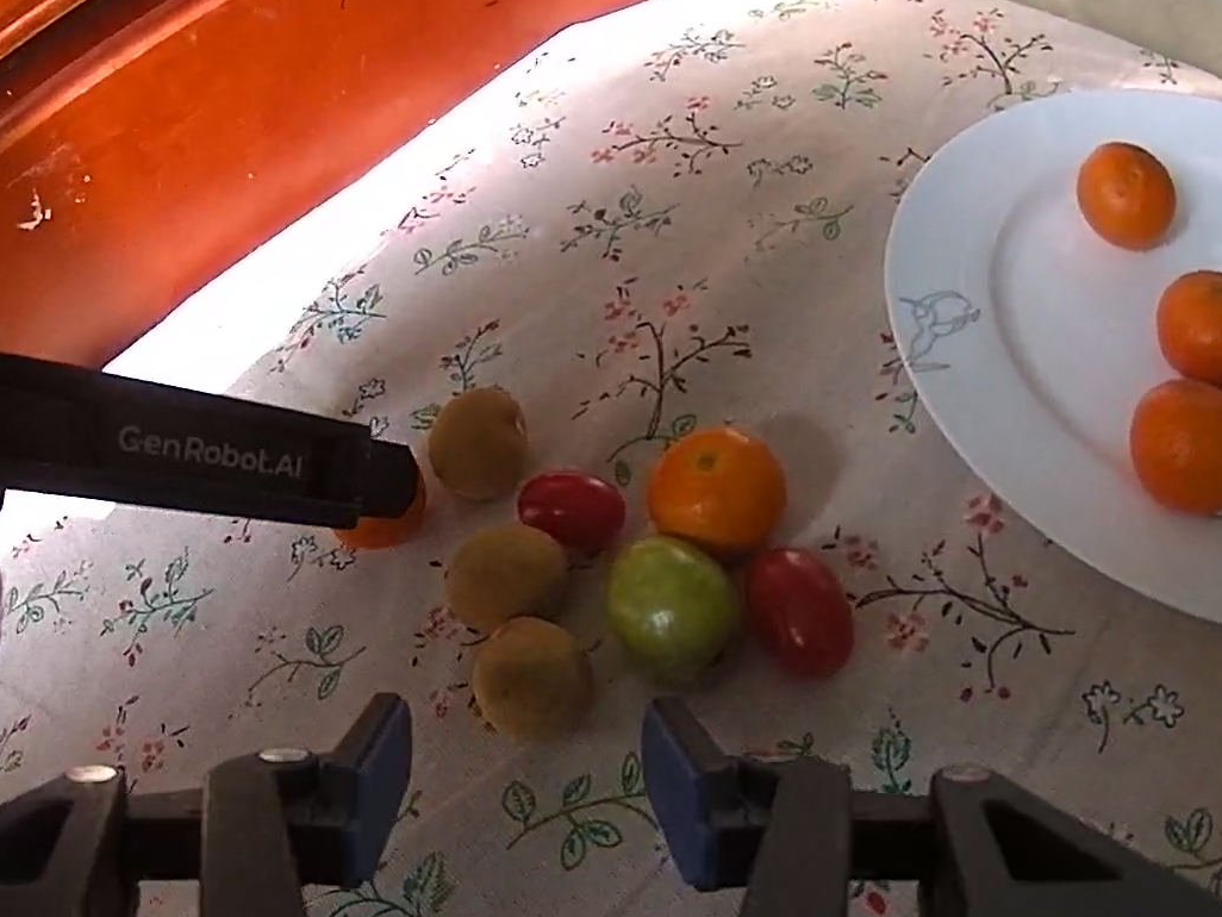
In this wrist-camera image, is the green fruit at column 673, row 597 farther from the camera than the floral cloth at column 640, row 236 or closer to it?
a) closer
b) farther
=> a)
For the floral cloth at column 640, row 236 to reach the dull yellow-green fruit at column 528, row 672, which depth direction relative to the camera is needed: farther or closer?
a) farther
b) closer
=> b)
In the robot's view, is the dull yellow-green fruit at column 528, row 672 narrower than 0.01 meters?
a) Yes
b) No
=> b)
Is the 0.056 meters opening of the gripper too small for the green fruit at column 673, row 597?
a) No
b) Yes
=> a)
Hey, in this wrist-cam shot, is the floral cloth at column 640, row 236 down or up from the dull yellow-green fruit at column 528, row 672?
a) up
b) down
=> a)
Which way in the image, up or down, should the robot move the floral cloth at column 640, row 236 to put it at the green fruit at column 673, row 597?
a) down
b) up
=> a)
